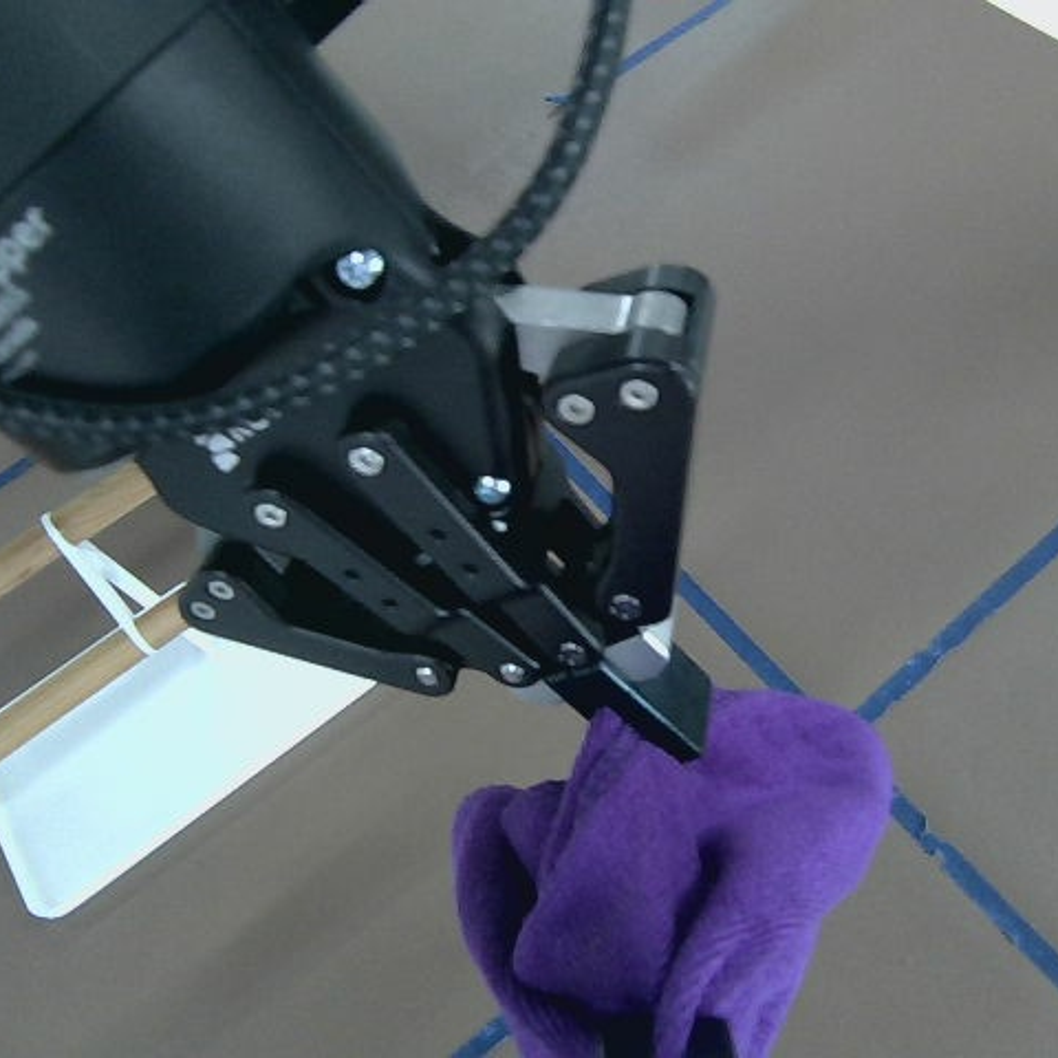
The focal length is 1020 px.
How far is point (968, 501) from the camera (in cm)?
48.5
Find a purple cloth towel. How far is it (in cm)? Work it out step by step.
Location: (660, 887)
Edge pixels: (457, 873), (862, 873)
Apparent span = 862 − 457 = 405 px
Real span ≈ 7.9 cm
Depth = focal length × real span / apparent span = 1020 × 7.9 / 405 = 19.9 cm
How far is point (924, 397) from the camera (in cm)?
51.5
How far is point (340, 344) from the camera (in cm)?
13.5
